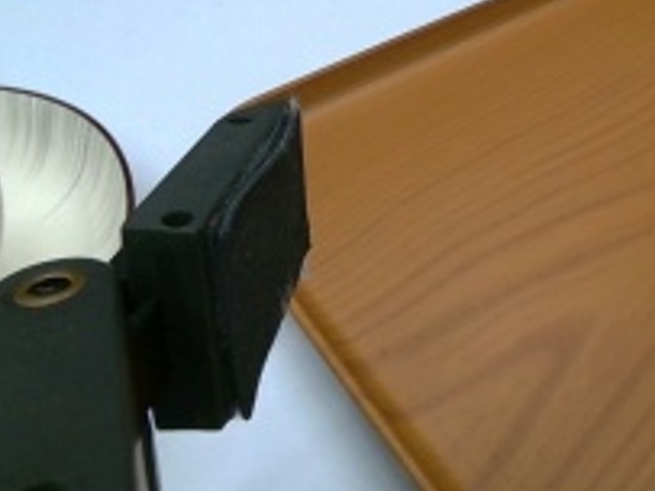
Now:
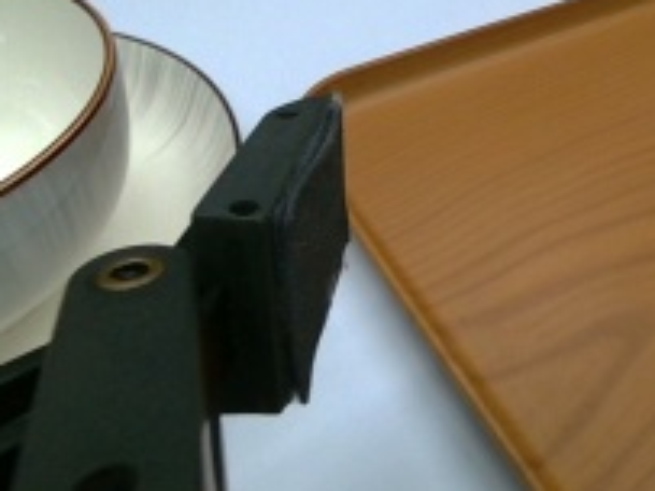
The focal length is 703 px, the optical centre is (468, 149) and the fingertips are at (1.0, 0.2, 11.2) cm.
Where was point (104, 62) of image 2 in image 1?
out of view
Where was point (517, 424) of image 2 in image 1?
[442, 459]
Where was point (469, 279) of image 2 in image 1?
[388, 306]
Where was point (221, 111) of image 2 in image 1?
[114, 159]
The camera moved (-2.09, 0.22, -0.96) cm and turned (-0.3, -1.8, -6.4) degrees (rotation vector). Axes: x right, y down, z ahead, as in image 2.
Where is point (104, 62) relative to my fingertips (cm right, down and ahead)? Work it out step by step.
In image 1: out of view, so can't triangulate
Estimated depth ≈ 16.6 cm
Right of the camera = (x - centre x) * depth / focal length = (104 - 468) * 16.6 / 703 = -8.6 cm
Down from the camera = (y - centre y) * depth / focal length = (62 - 149) * 16.6 / 703 = -2.1 cm
From the fingertips = (right, down, depth) - fingertips = (-8.6, -2.1, 16.6) - (1.0, 0.2, 11.2) = (-9.6, -2.3, 5.4) cm
Between the fingers? no
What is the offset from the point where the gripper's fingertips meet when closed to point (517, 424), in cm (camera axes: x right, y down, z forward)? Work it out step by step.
In image 1: (442, 459)
Lens distortion: small
With the camera's turn undone = (442, 459) rotated by (0.3, 1.8, 6.4) degrees = (430, 451)
Disparity in x = 430 - 517 = -87 px
Pixels from centre = 430 - 468 = -38 px
Depth = (focal length * move right - pixels from centre * move ahead) / disparity = (703 * (-2.09) - (-38) * (-0.96)) / (-87) = (-1469.27 - 36.48) / (-87) = -1505.75 / (-87) = 17.3 cm
Right of the camera = (x - centre x) * depth / focal length = (517 - 468) * 17.3 / 703 = 1.2 cm
Down from the camera = (y - centre y) * depth / focal length = (424 - 149) * 17.3 / 703 = 6.8 cm
From the fingertips = (right, down, depth) - fingertips = (1.2, 6.8, 17.3) - (1.0, 0.2, 11.2) = (0.2, 6.6, 6.1) cm
Between the fingers? no
